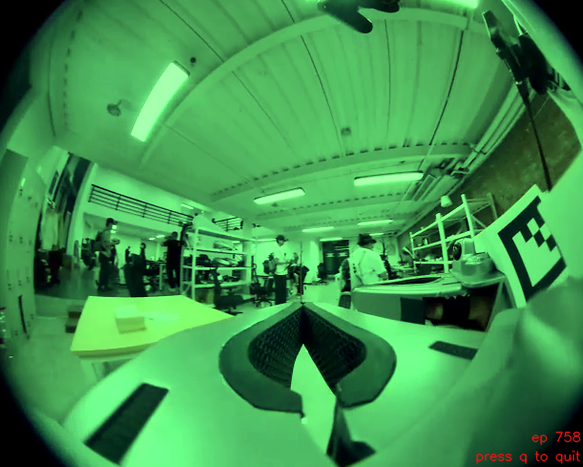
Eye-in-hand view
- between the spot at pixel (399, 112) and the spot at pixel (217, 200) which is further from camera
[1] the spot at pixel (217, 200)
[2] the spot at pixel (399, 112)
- 1
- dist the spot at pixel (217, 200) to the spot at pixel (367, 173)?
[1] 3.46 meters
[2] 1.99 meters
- 1
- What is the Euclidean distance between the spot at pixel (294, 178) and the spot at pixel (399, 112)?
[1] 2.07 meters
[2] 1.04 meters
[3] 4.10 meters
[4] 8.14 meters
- 1
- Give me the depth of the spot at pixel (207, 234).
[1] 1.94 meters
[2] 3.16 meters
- 2
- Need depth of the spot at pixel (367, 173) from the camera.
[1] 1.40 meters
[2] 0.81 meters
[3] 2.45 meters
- 3
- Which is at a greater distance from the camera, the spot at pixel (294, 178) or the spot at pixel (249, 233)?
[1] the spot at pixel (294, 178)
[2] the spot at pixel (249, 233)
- 2
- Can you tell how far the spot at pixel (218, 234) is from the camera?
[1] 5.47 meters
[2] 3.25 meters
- 2
